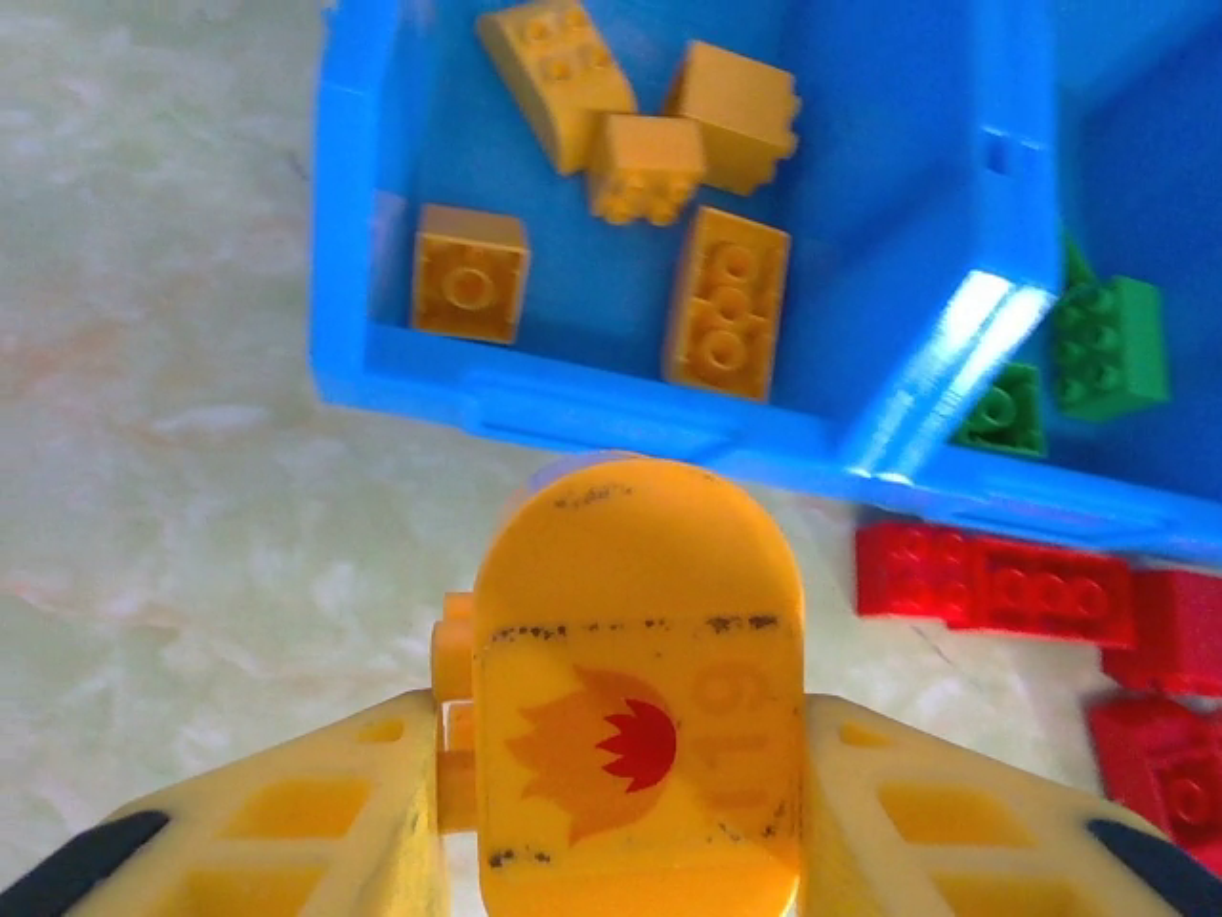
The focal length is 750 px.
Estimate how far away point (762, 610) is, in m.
0.084
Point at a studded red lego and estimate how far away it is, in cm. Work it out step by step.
Position in the image: (1173, 658)
Opposite edges: (1161, 690), (1171, 570)
Apparent span = sqrt((1171 - 1161)^2 + (690 - 570)^2) = 120 px
Real span: about 4.3 cm
Distance from the camera = focal length * real span / apparent span = 750 * 4.3 / 120 = 26.9 cm
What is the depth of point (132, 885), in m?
0.056
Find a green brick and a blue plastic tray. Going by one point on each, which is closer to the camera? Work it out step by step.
Green brick: pixel (1110, 352), depth: about 28.4 cm
Blue plastic tray: pixel (913, 199), depth: about 20.3 cm
Compare the depths: 20.3 < 28.4
Answer: blue plastic tray
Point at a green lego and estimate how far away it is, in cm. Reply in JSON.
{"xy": [1003, 421], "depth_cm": 24.3}
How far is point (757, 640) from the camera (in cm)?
8.4
